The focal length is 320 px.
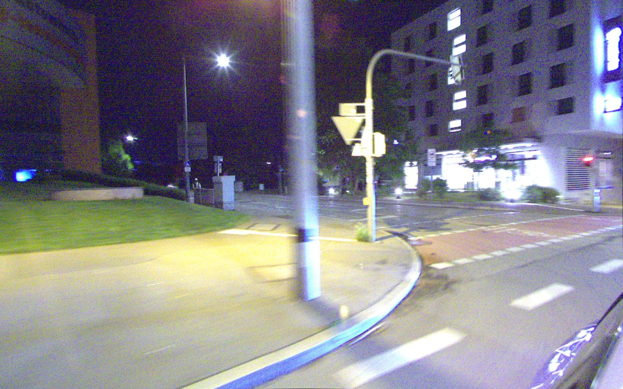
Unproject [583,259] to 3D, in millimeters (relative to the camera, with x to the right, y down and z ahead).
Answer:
(5678, 1365, 6617)

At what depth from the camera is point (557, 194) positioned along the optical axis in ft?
76.0

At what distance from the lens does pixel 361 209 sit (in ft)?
60.7

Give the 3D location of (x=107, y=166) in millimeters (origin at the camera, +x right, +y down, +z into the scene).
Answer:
(-27961, -3285, 45023)

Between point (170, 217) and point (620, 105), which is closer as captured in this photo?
point (170, 217)

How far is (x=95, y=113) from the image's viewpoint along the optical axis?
3499 centimetres

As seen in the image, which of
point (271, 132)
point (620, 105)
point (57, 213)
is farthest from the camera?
point (271, 132)

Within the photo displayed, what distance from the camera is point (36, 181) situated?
18.2m

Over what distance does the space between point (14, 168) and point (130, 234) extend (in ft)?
305

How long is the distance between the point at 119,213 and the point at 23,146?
150 feet

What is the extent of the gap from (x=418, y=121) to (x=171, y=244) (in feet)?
122

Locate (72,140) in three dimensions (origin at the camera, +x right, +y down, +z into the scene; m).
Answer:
(-24.63, -5.10, 33.77)

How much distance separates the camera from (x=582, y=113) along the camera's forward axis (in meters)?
25.2

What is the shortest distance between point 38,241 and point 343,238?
706 centimetres

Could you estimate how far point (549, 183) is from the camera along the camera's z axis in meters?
27.3

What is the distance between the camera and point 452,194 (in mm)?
26736

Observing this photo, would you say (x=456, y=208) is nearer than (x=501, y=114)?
Yes

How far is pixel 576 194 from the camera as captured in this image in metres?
27.4

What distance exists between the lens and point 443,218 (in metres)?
14.2

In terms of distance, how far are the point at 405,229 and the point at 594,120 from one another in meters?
23.7

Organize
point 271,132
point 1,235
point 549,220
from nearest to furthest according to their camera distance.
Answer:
point 1,235 → point 549,220 → point 271,132

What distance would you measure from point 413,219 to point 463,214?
10.4ft

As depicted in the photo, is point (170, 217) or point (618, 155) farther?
point (618, 155)
